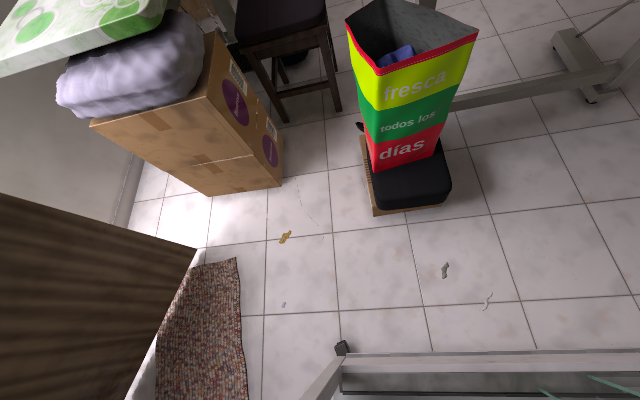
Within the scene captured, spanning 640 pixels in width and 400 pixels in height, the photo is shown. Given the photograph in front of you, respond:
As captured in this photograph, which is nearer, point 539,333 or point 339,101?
point 539,333

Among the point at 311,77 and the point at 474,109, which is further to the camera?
the point at 311,77

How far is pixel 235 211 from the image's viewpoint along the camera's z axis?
3.894 feet

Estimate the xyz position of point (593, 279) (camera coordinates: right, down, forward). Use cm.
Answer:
(86.6, 25.2, 78.2)

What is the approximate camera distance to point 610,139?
3.029 ft

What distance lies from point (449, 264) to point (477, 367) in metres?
0.354

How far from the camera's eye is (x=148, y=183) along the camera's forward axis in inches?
54.73

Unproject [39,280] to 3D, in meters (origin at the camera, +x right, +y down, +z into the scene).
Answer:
(-0.720, 0.207, 0.634)

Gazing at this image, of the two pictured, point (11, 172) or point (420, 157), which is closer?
point (420, 157)

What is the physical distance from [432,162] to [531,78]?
75.6 cm

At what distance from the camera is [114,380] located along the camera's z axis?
0.888 metres

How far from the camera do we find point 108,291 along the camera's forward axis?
0.799m

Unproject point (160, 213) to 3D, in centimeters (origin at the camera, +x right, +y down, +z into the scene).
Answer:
(-83.3, 7.0, 129.0)

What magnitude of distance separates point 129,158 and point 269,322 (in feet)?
3.921

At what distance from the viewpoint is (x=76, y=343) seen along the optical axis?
0.747 metres

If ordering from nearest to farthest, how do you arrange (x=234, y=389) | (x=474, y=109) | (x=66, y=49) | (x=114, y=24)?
(x=114, y=24), (x=66, y=49), (x=234, y=389), (x=474, y=109)

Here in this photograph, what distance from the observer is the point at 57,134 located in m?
1.066

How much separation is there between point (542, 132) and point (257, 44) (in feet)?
3.821

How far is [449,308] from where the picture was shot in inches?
33.14

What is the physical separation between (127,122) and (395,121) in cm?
77.3

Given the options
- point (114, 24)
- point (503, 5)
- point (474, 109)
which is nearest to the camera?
point (114, 24)

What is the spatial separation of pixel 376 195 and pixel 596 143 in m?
0.884

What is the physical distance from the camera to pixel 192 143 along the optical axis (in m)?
0.845
